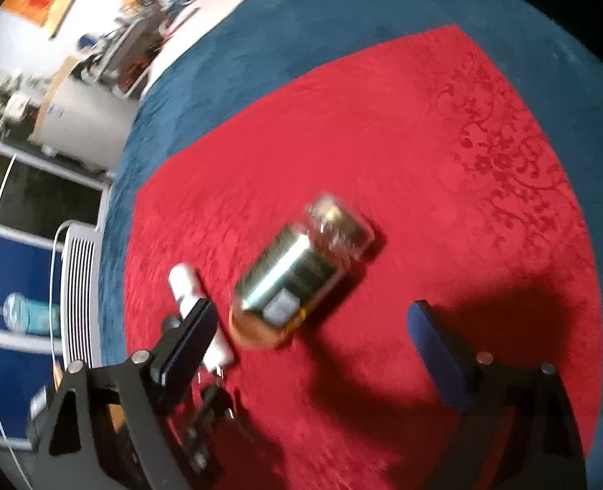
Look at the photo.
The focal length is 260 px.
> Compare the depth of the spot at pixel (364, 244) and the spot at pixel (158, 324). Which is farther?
The spot at pixel (158, 324)
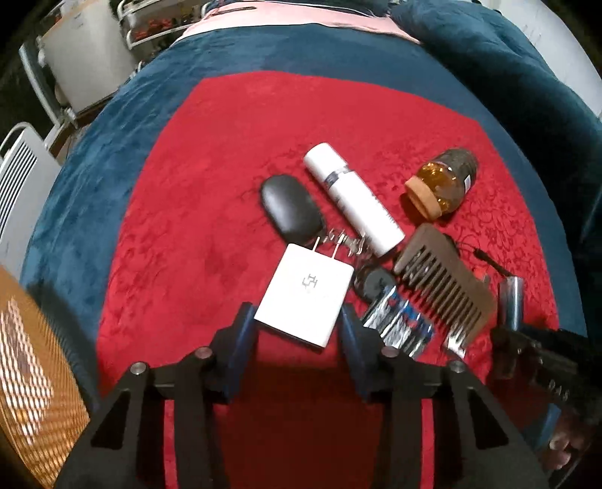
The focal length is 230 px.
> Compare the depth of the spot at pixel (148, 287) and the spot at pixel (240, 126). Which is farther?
The spot at pixel (240, 126)
